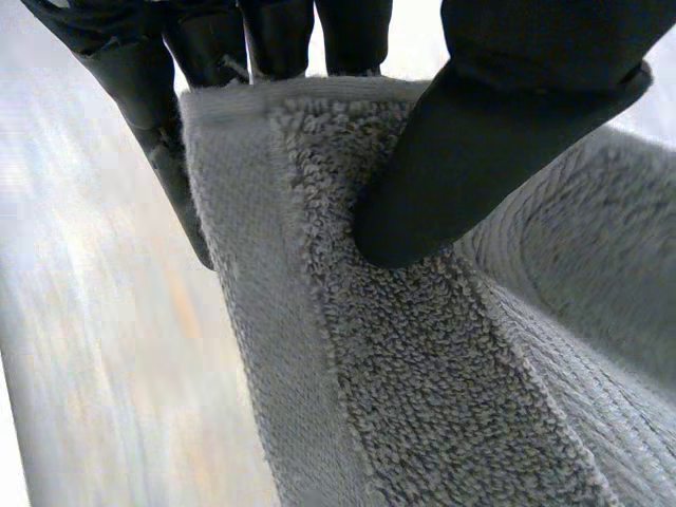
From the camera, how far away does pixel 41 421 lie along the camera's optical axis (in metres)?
0.487

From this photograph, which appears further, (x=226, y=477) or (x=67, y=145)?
(x=67, y=145)

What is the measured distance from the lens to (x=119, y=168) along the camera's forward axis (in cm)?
59.5

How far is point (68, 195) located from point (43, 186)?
0.131ft

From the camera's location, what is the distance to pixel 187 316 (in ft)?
1.748

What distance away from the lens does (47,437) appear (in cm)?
48.2

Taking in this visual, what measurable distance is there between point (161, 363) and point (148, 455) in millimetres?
105

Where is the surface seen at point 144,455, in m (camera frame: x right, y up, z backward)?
(-0.227, -0.232, -0.480)

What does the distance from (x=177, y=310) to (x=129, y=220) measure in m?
0.149

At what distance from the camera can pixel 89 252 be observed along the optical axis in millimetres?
553

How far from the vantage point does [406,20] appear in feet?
2.060

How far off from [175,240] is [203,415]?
9.12 inches

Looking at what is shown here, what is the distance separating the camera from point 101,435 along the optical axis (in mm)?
485

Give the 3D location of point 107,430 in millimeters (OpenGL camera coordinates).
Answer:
(-275, -206, -487)

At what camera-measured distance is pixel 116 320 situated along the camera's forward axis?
0.529 meters

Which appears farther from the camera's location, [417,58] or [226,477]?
[417,58]

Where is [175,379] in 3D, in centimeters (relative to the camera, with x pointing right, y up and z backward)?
(-20.1, -15.1, -50.9)

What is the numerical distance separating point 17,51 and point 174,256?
0.437 m

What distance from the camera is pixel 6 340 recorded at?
0.515m

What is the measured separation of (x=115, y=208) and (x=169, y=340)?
0.205m

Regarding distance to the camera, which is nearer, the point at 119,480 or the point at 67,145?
the point at 119,480
